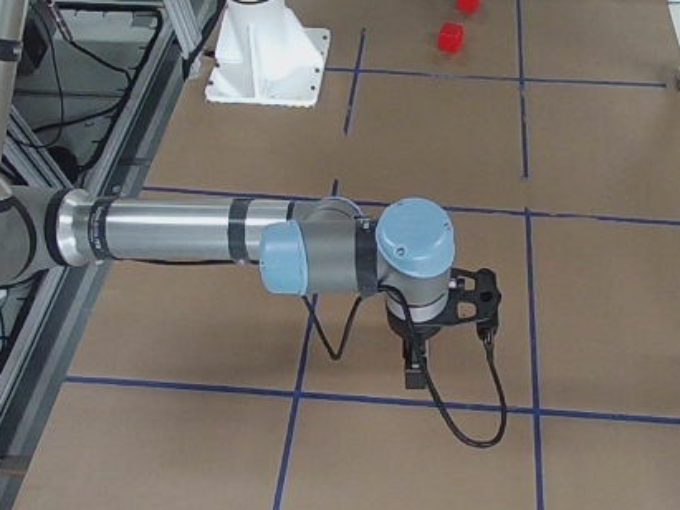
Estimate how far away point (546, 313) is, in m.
1.112
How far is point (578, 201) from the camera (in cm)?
125.9
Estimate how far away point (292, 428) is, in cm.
99.3
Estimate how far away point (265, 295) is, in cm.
112.8
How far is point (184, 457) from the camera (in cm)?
96.7
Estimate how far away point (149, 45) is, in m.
2.627
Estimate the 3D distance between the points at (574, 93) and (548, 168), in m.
0.247
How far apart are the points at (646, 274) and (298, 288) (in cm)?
78.2
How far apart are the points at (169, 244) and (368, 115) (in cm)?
75.2
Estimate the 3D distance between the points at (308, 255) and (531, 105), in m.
0.955
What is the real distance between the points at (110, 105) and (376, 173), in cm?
165.0
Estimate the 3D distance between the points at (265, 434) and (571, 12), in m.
1.290
